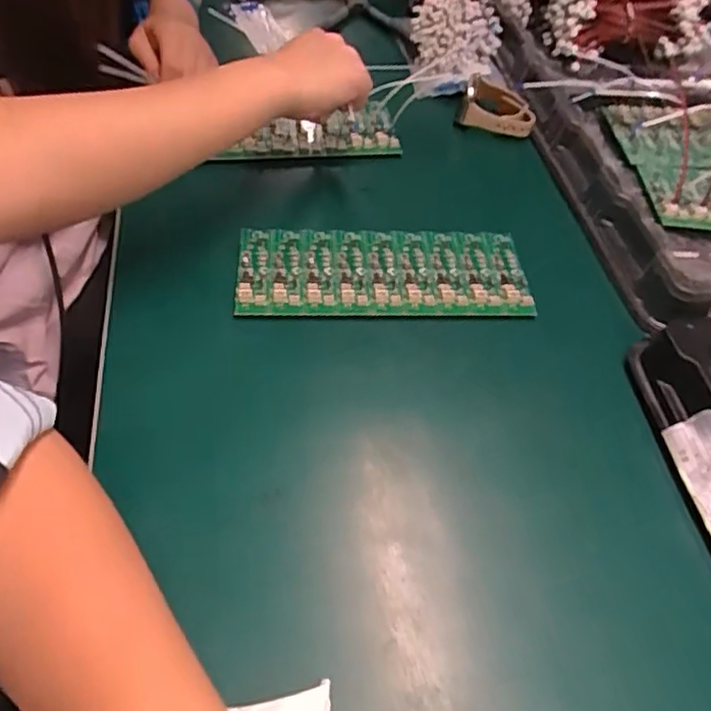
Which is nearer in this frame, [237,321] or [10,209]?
[10,209]

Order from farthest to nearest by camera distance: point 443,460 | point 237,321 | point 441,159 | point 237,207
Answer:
1. point 441,159
2. point 237,207
3. point 237,321
4. point 443,460

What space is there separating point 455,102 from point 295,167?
18.0 cm

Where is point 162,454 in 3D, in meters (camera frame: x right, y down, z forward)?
(-0.118, 0.061, 0.389)

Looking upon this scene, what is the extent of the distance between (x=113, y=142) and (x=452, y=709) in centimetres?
32.5

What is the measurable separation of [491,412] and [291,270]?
0.159 metres

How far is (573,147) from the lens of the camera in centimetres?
52.2

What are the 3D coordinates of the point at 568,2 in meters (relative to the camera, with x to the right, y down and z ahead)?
(0.219, -0.362, 0.653)

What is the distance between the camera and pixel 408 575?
1.015 ft

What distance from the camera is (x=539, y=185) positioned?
562 mm

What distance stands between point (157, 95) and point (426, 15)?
0.373m

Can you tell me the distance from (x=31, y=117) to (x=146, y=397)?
0.178 metres

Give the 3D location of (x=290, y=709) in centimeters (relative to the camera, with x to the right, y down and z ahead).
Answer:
(-2.6, 14.1, 25.3)

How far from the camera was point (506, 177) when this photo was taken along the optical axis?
22.19 inches

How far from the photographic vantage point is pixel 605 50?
2.162 feet

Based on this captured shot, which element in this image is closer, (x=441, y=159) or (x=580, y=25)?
(x=441, y=159)

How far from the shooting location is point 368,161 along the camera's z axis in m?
0.529

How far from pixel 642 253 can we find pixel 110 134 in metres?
0.338

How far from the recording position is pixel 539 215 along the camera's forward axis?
55.3 cm

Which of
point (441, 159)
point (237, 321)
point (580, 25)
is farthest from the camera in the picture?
point (580, 25)

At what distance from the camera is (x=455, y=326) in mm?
414

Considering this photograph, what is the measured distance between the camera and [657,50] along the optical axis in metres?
0.670

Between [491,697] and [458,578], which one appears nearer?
[491,697]
